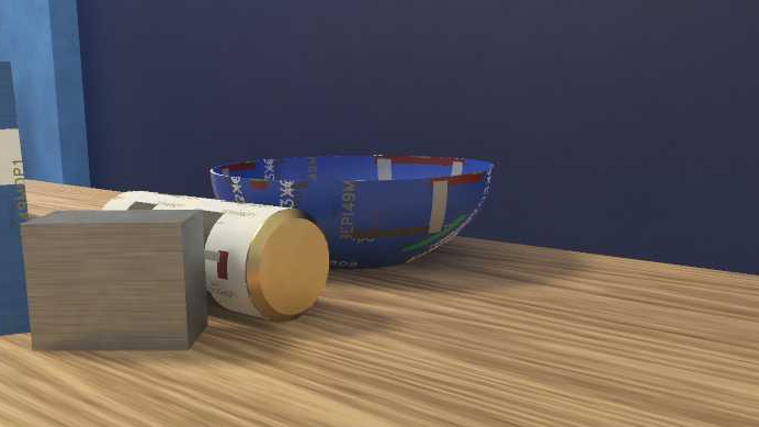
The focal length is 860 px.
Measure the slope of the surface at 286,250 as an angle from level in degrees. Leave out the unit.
90
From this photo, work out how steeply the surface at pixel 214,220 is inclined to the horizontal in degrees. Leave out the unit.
39
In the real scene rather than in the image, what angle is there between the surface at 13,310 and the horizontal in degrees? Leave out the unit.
57
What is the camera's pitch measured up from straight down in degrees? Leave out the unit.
82
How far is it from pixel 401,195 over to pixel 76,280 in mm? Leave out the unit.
184
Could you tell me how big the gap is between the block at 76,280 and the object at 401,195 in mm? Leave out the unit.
86
